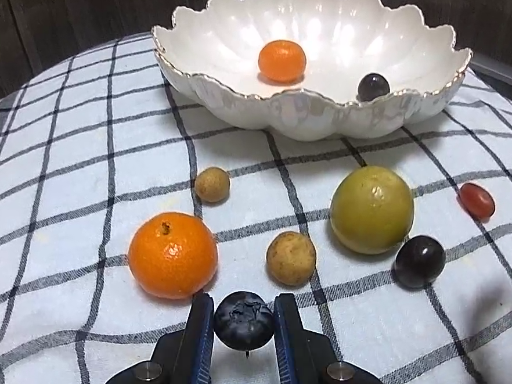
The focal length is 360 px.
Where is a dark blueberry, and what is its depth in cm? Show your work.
Position in the image: (243, 330)
Edges: (223, 343), (265, 301)
Size in pixels = √((265 − 223)² + (343 − 301)²) = 59 px
Real size ≈ 2.0 cm
Depth = focal length × real size / size in pixels = 360 × 2.0 / 59 = 12.2 cm
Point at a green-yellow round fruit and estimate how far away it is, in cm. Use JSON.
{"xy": [371, 209], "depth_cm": 17.2}
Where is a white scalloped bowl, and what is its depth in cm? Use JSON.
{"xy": [410, 28], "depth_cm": 32.0}
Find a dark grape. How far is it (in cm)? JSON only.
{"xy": [374, 87], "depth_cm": 27.8}
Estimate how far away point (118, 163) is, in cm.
26.4
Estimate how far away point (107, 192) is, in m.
0.243
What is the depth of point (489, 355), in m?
0.142
